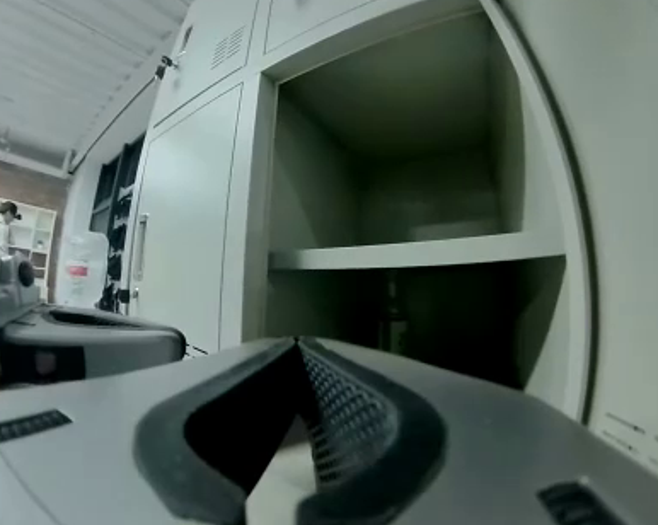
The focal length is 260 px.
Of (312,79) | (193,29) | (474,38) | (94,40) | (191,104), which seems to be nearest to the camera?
(474,38)

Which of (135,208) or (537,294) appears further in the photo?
(135,208)

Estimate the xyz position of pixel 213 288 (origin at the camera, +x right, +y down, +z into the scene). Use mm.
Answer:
(-116, 29, 249)

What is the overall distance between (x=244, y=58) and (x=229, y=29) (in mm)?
122

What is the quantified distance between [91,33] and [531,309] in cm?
282.2

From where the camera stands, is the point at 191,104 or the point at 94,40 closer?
the point at 191,104

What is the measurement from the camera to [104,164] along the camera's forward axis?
2650 millimetres

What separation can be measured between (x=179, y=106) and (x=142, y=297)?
315 mm

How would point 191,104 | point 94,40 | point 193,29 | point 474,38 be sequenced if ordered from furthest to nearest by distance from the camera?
point 94,40 > point 193,29 > point 191,104 > point 474,38

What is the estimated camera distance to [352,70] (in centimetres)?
25.6

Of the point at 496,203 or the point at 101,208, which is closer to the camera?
the point at 496,203

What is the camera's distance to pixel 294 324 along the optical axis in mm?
314

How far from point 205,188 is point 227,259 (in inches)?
3.90

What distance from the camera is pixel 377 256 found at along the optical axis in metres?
0.22

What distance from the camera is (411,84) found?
0.28 meters

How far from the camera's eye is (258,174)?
241mm

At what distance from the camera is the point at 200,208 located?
0.27 meters

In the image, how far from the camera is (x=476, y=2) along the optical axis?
14.1 cm

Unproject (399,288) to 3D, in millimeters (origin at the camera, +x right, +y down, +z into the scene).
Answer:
(142, 55, 522)

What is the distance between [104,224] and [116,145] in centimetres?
96.8

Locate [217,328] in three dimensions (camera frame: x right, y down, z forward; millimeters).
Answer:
(-108, 68, 242)

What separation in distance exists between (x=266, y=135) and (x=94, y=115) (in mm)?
3466

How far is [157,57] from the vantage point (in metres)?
1.38
